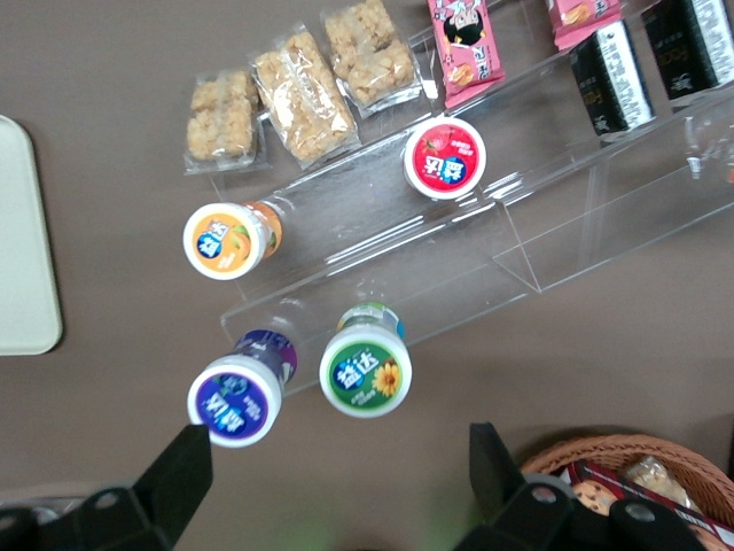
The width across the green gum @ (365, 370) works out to 5.5 cm.
